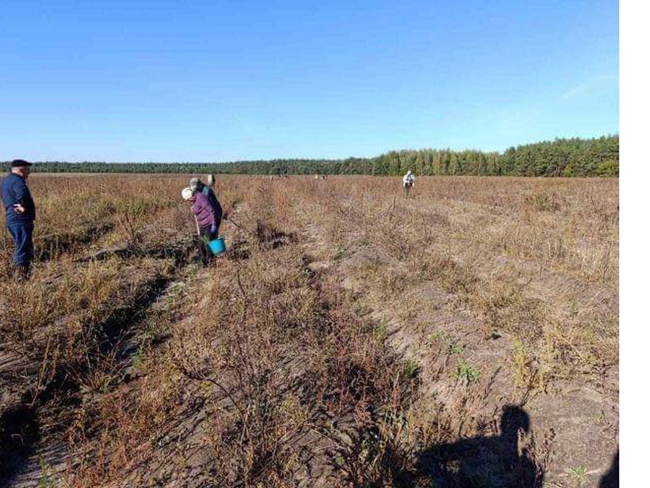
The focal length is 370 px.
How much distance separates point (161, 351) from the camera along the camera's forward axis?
3.21 metres

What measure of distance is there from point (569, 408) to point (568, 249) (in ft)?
15.3

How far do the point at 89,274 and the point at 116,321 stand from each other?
1058 millimetres

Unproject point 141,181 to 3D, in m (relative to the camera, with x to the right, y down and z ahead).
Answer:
(-10.60, -3.60, 20.74)

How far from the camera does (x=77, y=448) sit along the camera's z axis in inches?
82.9

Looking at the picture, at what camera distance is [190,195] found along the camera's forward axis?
212 inches

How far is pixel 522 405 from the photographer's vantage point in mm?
2629

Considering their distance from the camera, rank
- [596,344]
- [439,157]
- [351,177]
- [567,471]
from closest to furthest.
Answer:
1. [567,471]
2. [596,344]
3. [351,177]
4. [439,157]

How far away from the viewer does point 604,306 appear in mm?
4272

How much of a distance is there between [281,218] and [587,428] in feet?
30.3

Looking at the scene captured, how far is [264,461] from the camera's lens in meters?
2.00

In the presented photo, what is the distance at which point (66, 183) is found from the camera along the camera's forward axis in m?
17.7

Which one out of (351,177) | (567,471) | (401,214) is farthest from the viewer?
(351,177)

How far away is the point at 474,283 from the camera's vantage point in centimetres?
502

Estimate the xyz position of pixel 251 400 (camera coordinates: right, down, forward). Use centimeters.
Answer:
(-46, 98, 230)

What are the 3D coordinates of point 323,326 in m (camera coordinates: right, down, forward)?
(-0.02, 0.81, 3.67)

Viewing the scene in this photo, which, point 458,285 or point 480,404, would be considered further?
point 458,285

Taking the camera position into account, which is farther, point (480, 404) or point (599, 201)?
point (599, 201)

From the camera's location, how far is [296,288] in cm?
467

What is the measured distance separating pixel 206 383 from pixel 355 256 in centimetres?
416

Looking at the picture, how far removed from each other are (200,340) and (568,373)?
2.93 meters

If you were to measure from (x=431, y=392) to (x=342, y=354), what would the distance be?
71cm

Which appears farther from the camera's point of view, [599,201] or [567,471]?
[599,201]
